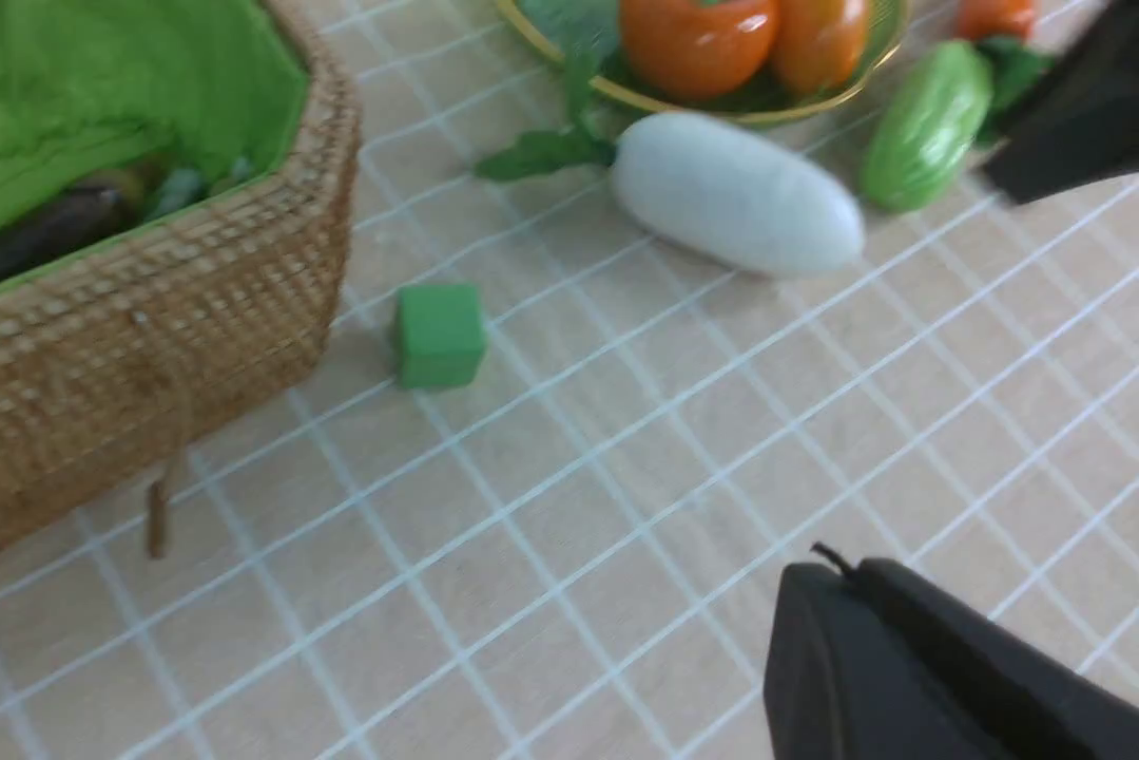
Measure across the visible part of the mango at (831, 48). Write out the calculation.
Actual size: about 4.8 cm
Opposite edges: (772, 48), (865, 48)
Size in the image = 865 - 772 = 93 px
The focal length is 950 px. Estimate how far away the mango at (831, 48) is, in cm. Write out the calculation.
Distance from the camera = focal length * actual size / size in the image = 950 * 4.8 / 93 = 49.0 cm
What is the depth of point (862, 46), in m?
0.52
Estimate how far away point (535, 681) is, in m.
0.39
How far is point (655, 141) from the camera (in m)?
0.46
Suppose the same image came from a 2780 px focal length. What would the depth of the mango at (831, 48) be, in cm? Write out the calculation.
Distance from the camera = focal length * actual size / size in the image = 2780 * 4.8 / 93 = 143.5 cm
